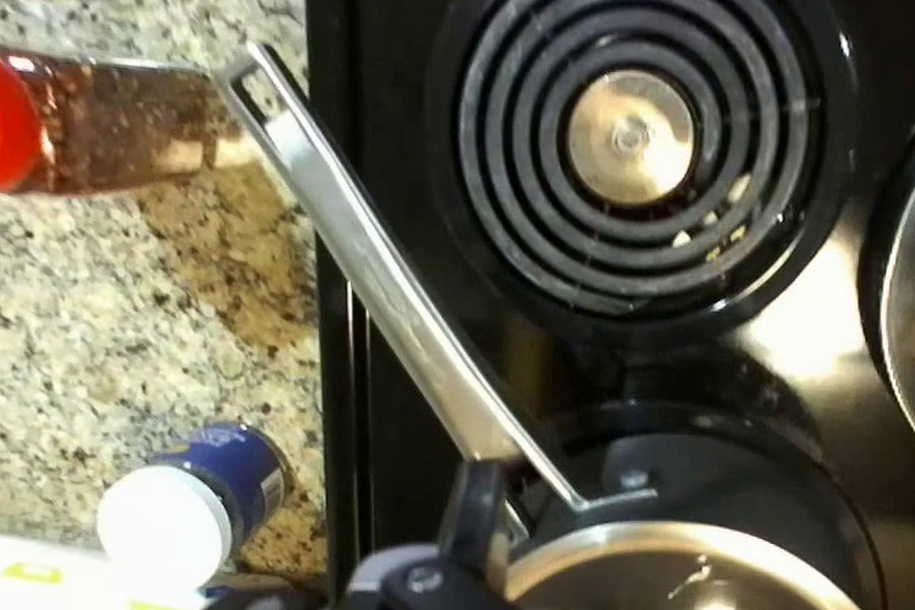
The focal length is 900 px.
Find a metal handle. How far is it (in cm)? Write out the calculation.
Position in the image: (490, 432)
Endpoints: (235, 61), (514, 461)
Apparent size = √((514 - 235)² + (461 - 61)²) = 488 px
Physical size ≈ 15.8 cm
Depth = focal length × physical size / apparent size = 900 × 15.8 / 488 = 29.1 cm
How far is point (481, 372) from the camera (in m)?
0.298
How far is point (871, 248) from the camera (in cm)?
40.1
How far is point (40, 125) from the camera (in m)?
0.348
